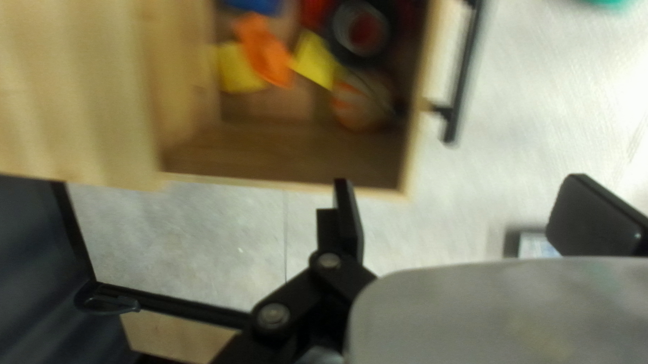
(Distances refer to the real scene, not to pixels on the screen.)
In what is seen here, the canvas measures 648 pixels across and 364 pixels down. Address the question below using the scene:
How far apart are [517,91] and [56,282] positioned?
0.74m

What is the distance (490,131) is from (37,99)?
36.2 cm

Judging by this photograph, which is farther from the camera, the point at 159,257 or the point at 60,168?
the point at 159,257

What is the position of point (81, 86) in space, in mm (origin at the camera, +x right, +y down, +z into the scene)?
(-154, -63, 233)

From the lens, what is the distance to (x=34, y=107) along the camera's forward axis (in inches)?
9.71

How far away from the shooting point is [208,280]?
505mm

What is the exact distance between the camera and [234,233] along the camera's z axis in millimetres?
460

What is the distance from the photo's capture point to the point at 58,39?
224mm

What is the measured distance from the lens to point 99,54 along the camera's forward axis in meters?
0.22

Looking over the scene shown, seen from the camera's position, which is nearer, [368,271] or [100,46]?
[368,271]

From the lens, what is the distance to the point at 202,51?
31.2 centimetres

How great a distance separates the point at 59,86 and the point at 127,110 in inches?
1.95

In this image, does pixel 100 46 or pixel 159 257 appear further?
pixel 159 257

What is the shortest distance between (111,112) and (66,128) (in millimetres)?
39

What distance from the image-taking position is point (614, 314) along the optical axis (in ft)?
0.23

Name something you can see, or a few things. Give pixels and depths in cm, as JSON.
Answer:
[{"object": "open drawer", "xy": [270, 181], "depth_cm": 22.8}]

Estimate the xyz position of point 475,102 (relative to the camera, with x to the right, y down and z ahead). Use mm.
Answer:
(140, -75, 332)

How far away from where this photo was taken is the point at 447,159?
359 millimetres
